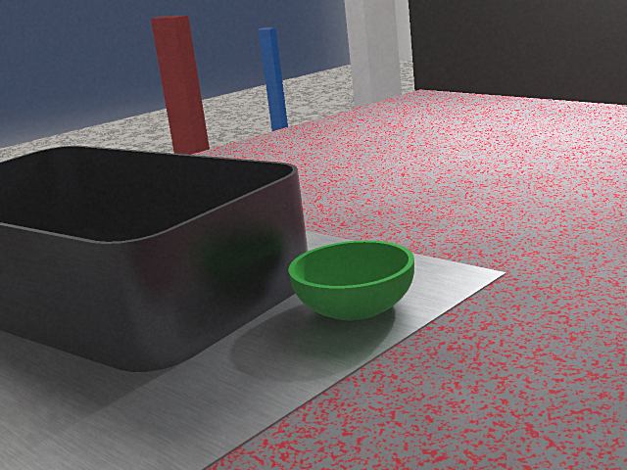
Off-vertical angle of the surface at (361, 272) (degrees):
39 deg
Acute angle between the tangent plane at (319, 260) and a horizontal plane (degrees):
81 deg
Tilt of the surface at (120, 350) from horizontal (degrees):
90 deg
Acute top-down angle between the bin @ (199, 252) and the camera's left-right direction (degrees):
37 deg
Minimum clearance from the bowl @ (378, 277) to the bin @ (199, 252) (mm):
11 mm
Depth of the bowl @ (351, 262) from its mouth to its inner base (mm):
25 mm
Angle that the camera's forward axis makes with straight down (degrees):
71 deg
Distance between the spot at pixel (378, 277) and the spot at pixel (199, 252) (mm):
132 mm
